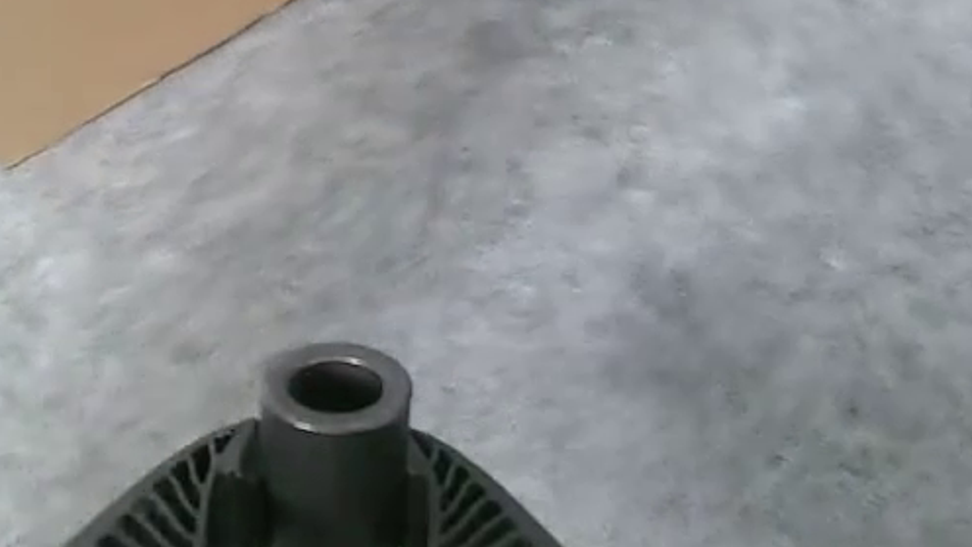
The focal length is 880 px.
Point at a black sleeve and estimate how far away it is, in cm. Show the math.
Pixel: (332, 481)
Opposite edges: (267, 489), (408, 489)
Size in pixels = 408 - 267 = 141 px
Physical size ≈ 1.8 cm
Distance from the camera = focal length * physical size / size in pixels = 880 * 1.8 / 141 = 11.2 cm
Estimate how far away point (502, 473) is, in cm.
22.8
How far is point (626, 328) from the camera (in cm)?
23.2
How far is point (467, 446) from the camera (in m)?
0.233
